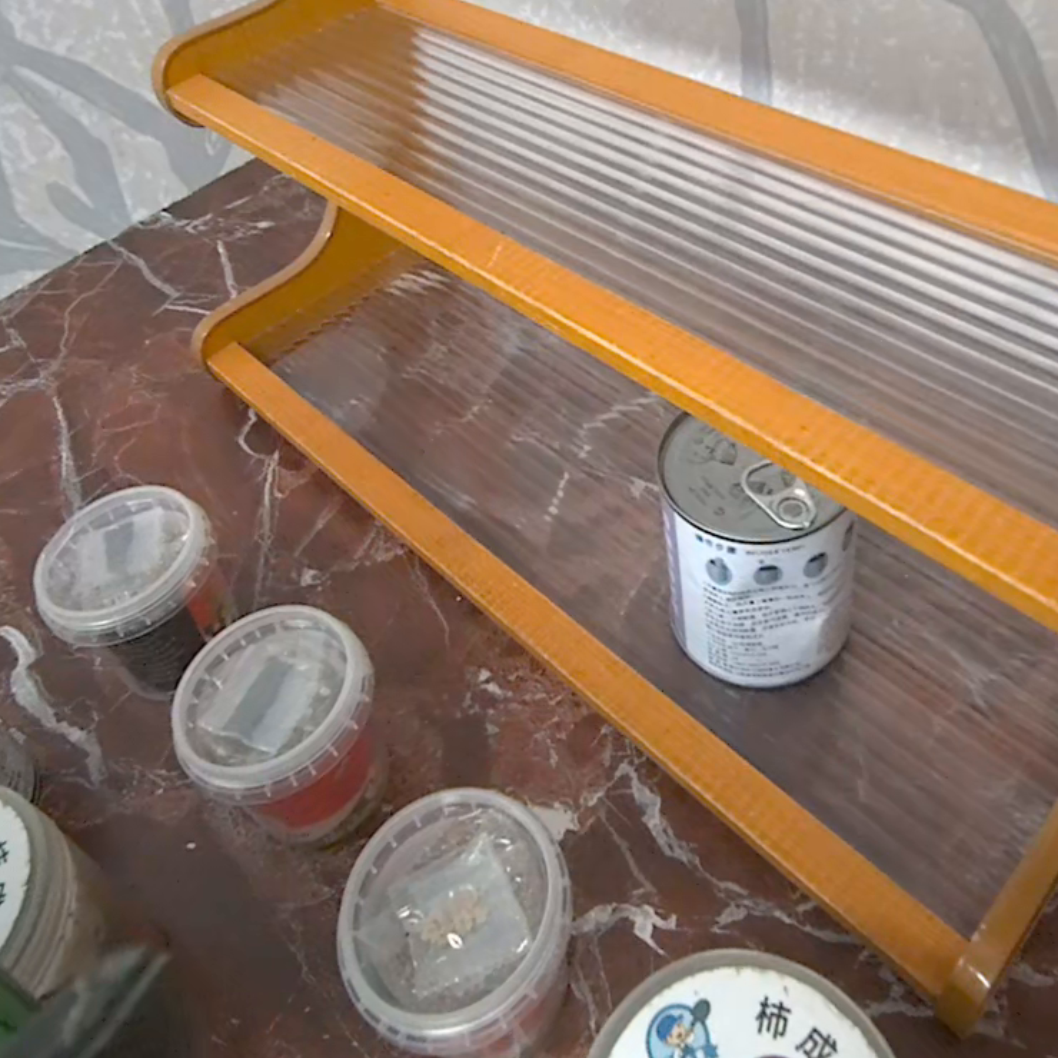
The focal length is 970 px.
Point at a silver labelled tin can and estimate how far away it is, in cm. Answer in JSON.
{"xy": [759, 535], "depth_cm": 33.0}
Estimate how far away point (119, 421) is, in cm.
55.9
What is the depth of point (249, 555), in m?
0.480
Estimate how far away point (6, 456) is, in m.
0.548
